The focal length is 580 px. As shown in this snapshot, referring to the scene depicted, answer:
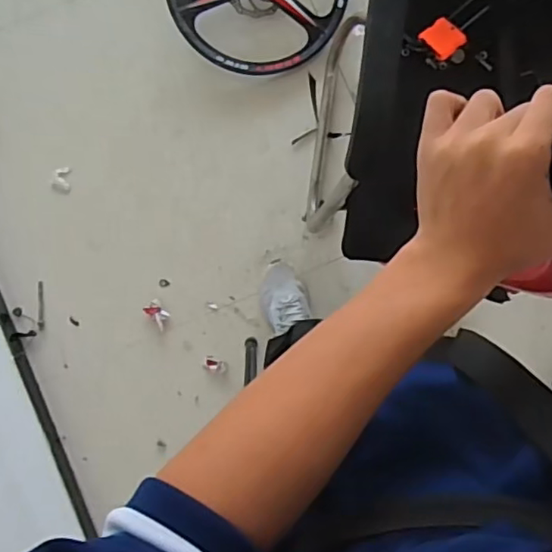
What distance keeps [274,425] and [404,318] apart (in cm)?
9.2

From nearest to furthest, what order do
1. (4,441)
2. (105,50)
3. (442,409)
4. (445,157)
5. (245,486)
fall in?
(245,486) < (445,157) < (442,409) < (4,441) < (105,50)

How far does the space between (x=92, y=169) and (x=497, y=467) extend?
117.3cm

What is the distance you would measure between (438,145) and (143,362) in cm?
112.1

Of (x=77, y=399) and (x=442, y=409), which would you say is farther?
(x=77, y=399)

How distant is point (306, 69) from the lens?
1.294 meters

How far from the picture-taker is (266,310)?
1.311 metres

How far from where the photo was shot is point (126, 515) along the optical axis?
29.6 centimetres

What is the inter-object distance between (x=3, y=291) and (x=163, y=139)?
0.501 meters

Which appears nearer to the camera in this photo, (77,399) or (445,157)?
(445,157)

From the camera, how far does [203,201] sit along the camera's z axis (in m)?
1.320

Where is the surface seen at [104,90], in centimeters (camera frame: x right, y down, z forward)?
(-39.1, -42.3, 129.0)

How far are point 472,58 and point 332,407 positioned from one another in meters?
0.730

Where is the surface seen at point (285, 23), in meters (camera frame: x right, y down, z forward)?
(0.022, -0.567, 1.261)

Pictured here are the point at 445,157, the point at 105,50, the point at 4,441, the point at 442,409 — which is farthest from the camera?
the point at 105,50

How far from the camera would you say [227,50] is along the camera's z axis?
4.140ft

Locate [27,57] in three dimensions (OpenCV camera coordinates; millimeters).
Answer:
(-561, -491, 1266)

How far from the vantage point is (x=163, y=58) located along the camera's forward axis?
4.141 ft

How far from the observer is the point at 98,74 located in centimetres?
128.3

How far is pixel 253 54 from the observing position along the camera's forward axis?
50.20 inches

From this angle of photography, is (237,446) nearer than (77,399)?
Yes

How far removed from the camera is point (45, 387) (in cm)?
136.1

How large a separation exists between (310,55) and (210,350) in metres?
0.716
